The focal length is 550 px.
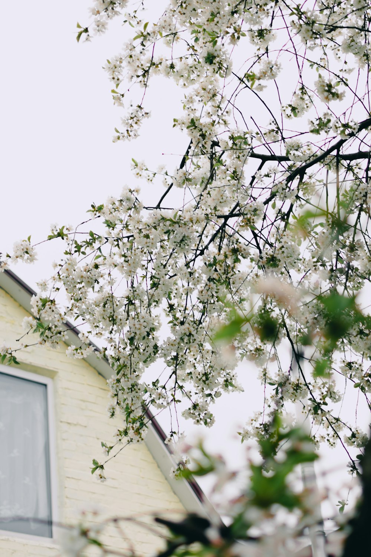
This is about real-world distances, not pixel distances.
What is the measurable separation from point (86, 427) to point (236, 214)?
2.50m

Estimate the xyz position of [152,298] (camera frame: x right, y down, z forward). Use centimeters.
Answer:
(-24, 14, 392)

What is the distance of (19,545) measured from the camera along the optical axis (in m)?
3.86

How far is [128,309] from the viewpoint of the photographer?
3.95 m

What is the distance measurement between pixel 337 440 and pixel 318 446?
158 mm

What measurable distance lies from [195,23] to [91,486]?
3813mm

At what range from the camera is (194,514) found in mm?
813

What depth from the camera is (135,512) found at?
15.9ft

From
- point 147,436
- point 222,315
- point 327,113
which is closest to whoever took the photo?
point 327,113

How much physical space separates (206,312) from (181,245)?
0.54 m

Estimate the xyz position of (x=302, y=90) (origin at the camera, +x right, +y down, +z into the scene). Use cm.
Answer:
(84, -135, 393)

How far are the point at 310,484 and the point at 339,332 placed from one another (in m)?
0.28

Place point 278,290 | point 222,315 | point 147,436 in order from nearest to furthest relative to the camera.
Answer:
point 278,290
point 222,315
point 147,436

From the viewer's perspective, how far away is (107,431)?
5.19 m

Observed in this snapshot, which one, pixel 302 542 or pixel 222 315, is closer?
pixel 302 542

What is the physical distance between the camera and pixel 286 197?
3.75 metres

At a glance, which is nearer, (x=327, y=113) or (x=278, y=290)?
(x=278, y=290)

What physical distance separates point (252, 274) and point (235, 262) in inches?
6.0

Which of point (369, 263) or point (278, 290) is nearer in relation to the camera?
point (278, 290)

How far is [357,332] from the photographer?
3.41 metres

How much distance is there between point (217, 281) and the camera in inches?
151

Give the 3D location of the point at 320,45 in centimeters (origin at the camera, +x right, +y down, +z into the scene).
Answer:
(88, -152, 357)

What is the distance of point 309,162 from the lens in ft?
12.2
